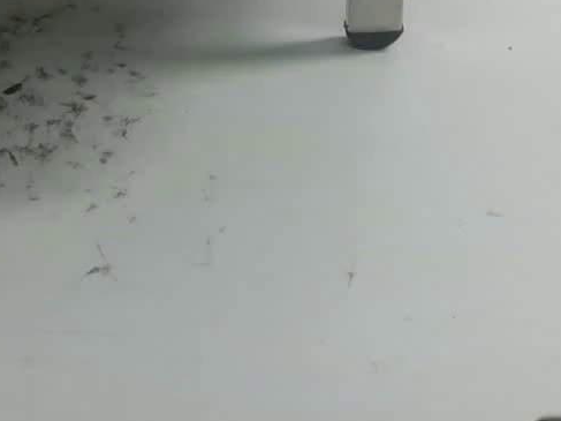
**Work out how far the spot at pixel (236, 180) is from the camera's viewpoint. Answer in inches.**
roughly 13.2 inches

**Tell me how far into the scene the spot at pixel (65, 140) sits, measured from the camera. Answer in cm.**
roughly 34.9 centimeters

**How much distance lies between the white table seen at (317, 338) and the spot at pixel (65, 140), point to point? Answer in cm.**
roughly 12.0 centimeters

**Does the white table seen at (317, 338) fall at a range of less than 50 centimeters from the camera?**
yes

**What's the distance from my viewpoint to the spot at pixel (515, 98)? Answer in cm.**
roughly 36.9 centimeters

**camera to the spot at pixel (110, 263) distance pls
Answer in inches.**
roughly 12.0 inches

